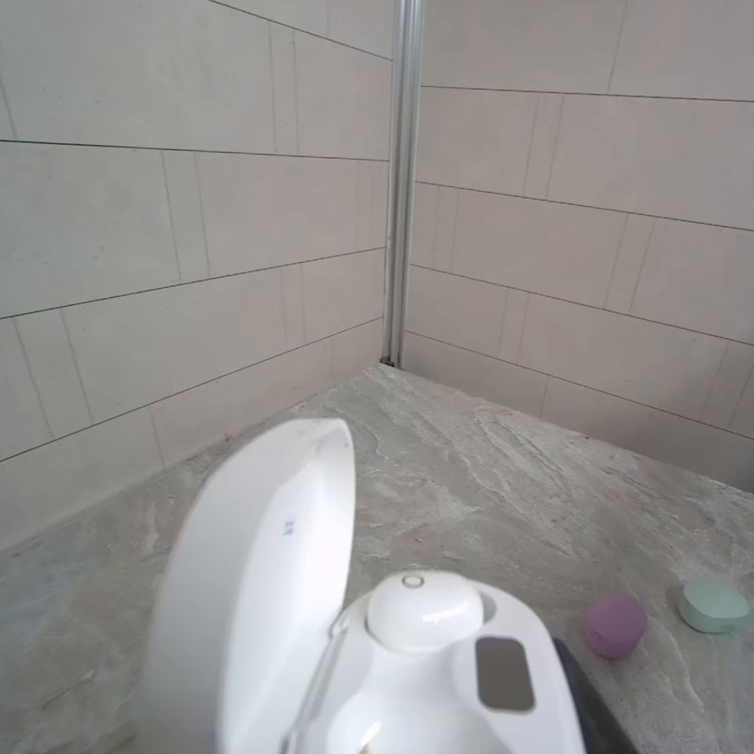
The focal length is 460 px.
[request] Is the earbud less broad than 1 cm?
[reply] Nope.
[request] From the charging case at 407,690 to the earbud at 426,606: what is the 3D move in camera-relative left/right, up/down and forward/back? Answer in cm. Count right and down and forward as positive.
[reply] 0.2, -0.6, 1.3
